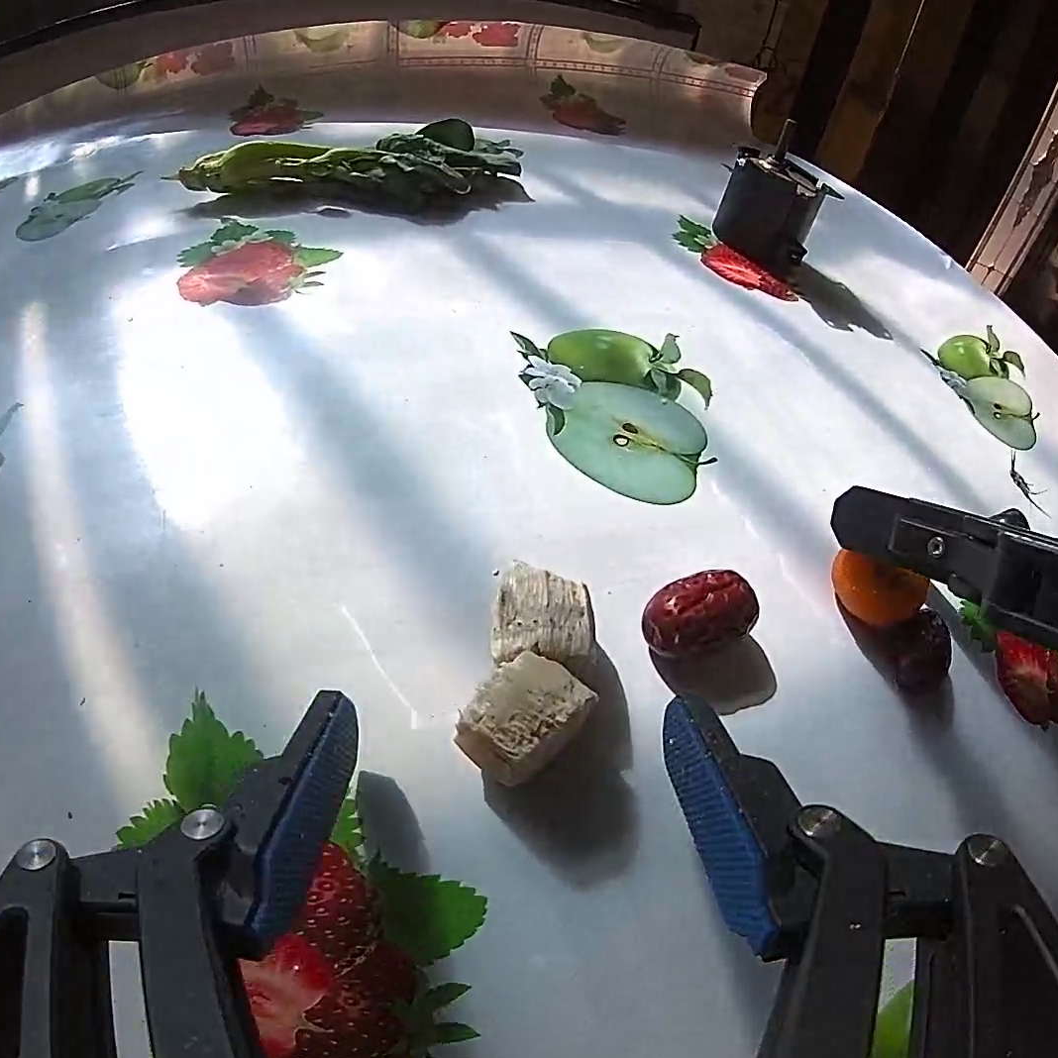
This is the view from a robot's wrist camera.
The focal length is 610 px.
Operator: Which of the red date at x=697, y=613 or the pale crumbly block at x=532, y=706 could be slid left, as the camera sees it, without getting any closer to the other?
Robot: The pale crumbly block.
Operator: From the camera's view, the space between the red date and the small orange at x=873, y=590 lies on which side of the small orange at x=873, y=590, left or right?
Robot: Left.
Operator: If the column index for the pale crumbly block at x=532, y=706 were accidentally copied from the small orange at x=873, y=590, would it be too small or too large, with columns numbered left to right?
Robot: Too large.
